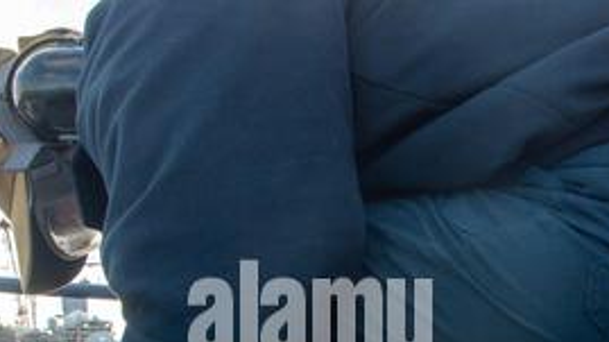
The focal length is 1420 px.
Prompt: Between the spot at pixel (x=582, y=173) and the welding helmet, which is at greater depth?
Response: the welding helmet

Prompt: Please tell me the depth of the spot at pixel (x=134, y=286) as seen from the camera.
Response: approximately 119 cm

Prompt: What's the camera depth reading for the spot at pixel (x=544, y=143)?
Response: approximately 122 cm

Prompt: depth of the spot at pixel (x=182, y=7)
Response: approximately 120 cm

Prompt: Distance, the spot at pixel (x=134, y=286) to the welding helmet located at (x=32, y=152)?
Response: approximately 45 cm

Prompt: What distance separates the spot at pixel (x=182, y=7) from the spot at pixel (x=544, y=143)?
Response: approximately 33 cm

